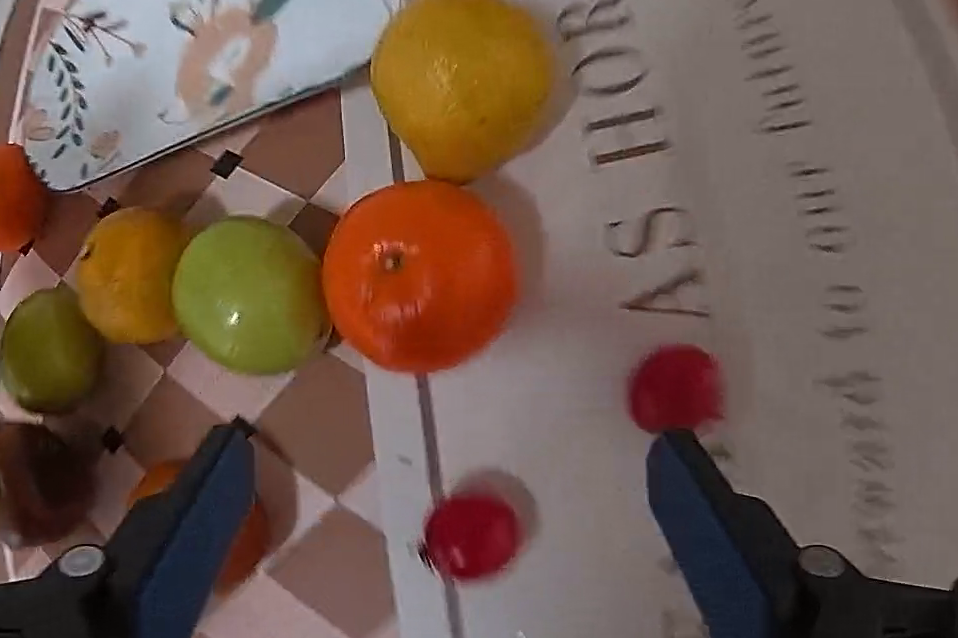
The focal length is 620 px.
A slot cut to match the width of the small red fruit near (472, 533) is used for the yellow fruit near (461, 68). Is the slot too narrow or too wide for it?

Too narrow.

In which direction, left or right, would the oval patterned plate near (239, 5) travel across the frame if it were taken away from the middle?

Left.

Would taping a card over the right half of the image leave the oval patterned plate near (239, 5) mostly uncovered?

Yes.

